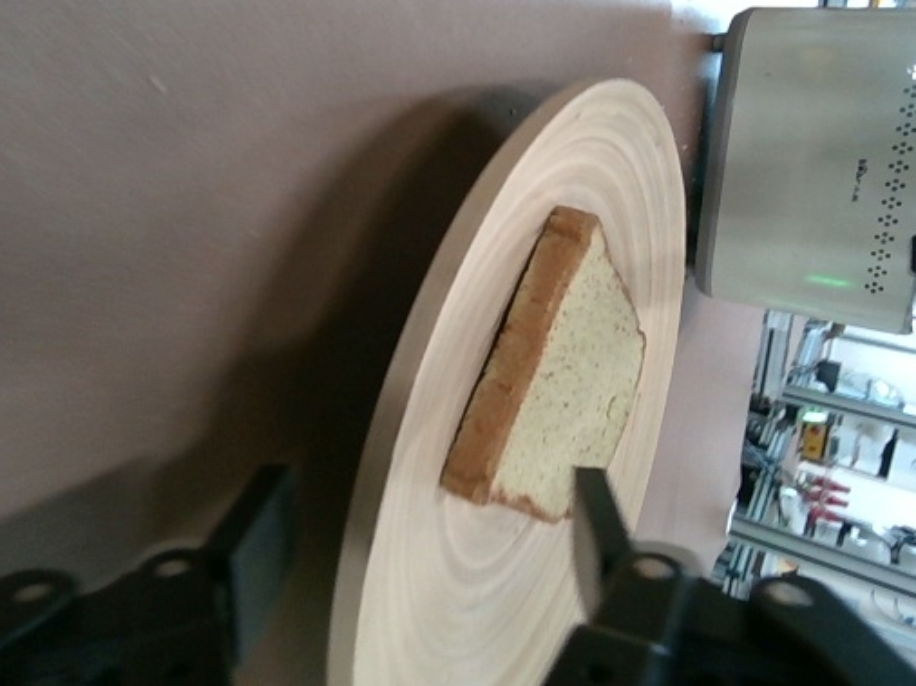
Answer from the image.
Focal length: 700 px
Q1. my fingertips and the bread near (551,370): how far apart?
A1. approx. 9.5 cm

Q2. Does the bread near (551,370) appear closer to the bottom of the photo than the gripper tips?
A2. no

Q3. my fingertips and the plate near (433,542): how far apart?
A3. approx. 7.5 cm

